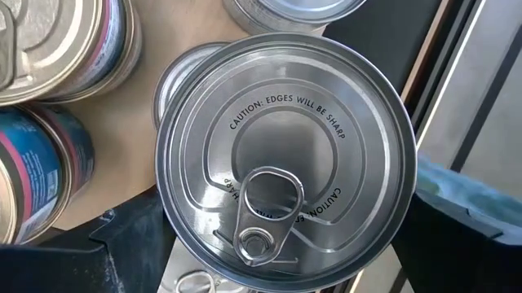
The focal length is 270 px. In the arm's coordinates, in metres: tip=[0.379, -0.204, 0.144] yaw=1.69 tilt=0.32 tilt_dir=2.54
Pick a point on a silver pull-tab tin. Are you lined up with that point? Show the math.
Silver pull-tab tin: at (262, 232)
Spot straight below the gripper: (285, 191)
Offset right in the picture ≈ -0.015 m
Offset up in the picture ≈ -0.004 m
Picture right, in the arm's axes = (cos(yaw), sin(yaw)) = (cos(1.69), sin(1.69)) = (-0.119, 0.993)
Picture up, in the arm's axes = (-sin(yaw), cos(yaw)) = (-0.993, -0.119)
Move = offset right · picture right + offset up · picture up = -0.015 · (-0.119, 0.993) + (-0.004) · (-0.993, -0.119) = (0.006, -0.014) m
Target = tip + move = (0.379, -0.204) + (0.006, -0.014) = (0.385, -0.218) m
Length of the move = √(0.006² + (-0.014)²) = 0.015 m
Lined up (within 0.02 m)? 0.015 < 0.02, so yes
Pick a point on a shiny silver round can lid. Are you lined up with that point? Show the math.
Shiny silver round can lid: at (285, 135)
Spot straight below the gripper: (285, 191)
Offset right in the picture ≈ -0.005 m
Offset up in the picture ≈ 0.025 m
Picture right, in the arm's axes = (cos(yaw), sin(yaw)) = (cos(1.69), sin(1.69)) = (-0.119, 0.993)
Picture up, in the arm's axes = (-sin(yaw), cos(yaw)) = (-0.993, -0.119)
Move = offset right · picture right + offset up · picture up = -0.005 · (-0.119, 0.993) + 0.025 · (-0.993, -0.119) = (-0.024, -0.008) m
Target = tip + move = (0.379, -0.204) + (-0.024, -0.008) = (0.355, -0.212) m
Length of the move = √((-0.024)² + (-0.008)²) = 0.025 m
Lined up (within 0.02 m)? 0.025 ≥ 0.02, so no
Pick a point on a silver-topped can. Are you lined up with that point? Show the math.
Silver-topped can: at (263, 16)
Spot straight below the gripper: (285, 191)
Offset right in the picture ≈ 0.004 m
Offset up in the picture ≈ 0.088 m
Picture right, in the arm's axes = (cos(yaw), sin(yaw)) = (cos(1.69), sin(1.69)) = (-0.119, 0.993)
Picture up, in the arm's axes = (-sin(yaw), cos(yaw)) = (-0.993, -0.119)
Move = offset right · picture right + offset up · picture up = 0.004 · (-0.119, 0.993) + 0.088 · (-0.993, -0.119) = (-0.088, -0.006) m
Target = tip + move = (0.379, -0.204) + (-0.088, -0.006) = (0.291, -0.210) m
Length of the move = √((-0.088)² + (-0.006)²) = 0.088 m
Lined up (within 0.02 m)? 0.088 ≥ 0.02, so no
